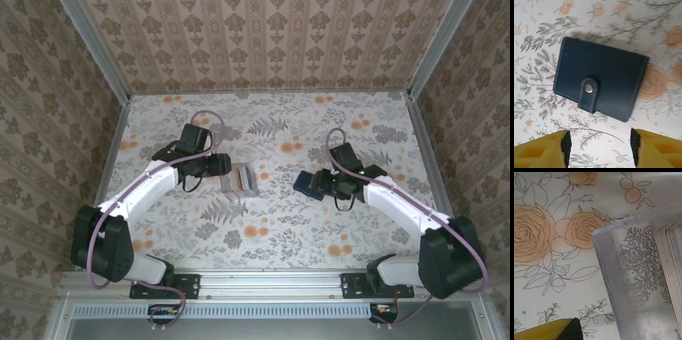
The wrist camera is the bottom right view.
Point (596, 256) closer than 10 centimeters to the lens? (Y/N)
N
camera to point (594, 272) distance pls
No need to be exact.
Its depth is about 21 centimeters.
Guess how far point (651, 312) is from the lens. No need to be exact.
22 centimeters, roughly.
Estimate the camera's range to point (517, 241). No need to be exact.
20 centimeters from the camera.
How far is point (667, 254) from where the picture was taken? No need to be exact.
15 centimeters, roughly.
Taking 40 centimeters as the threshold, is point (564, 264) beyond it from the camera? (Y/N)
N
